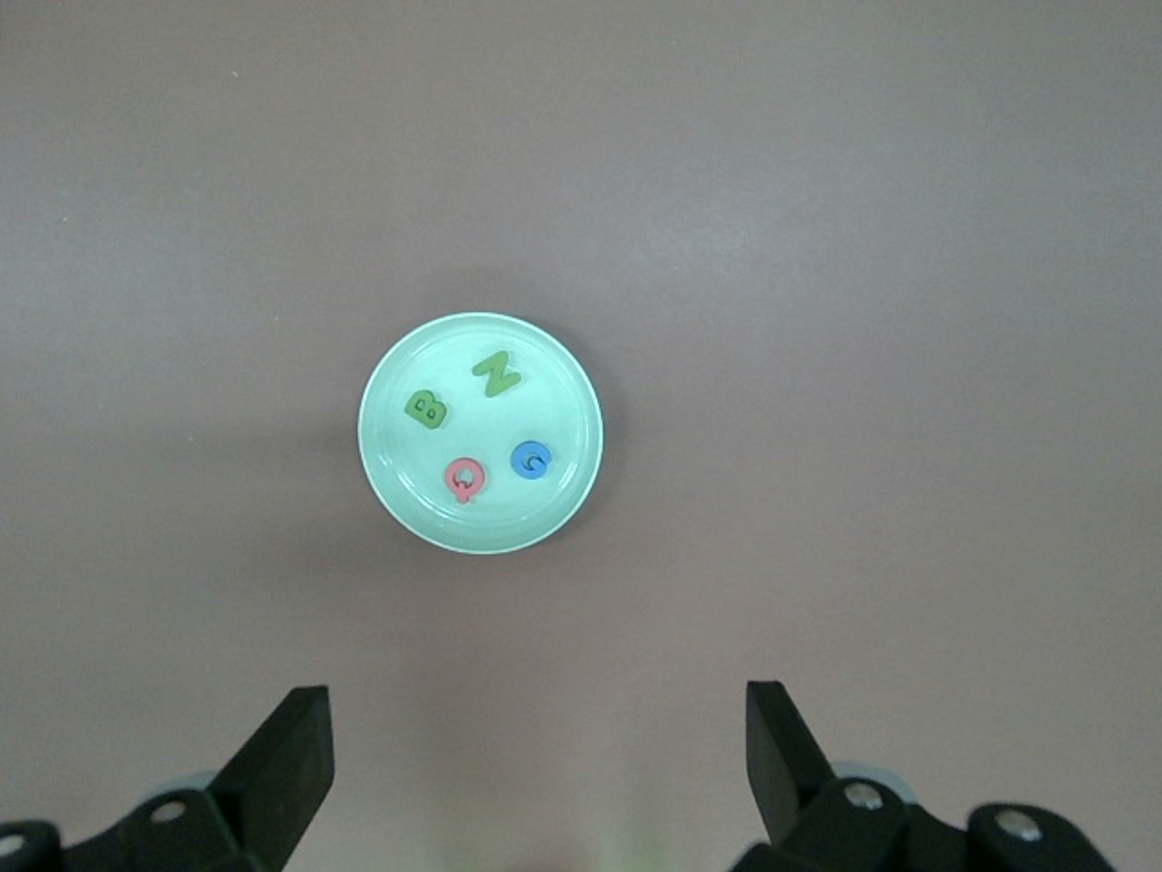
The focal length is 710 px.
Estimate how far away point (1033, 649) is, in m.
0.61
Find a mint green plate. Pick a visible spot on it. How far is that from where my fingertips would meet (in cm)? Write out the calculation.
Where the fingertips would meet: at (538, 694), depth ~ 16.4 cm
Mint green plate: at (478, 413), depth ~ 58.5 cm
Ahead = object depth - fingertip depth = 58.5 - 16.4 = 42.1 cm
Right of the fingertips ~ -7.8 cm
Down from the fingertips ~ -8.1 cm
Straight-line distance = sqrt(ahead**2 + right**2 + down**2) = sqrt(42.1**2 + (-7.8)**2 + (-8.1)**2) = 43.6 cm
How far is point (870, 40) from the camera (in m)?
0.54
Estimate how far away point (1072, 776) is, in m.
0.63
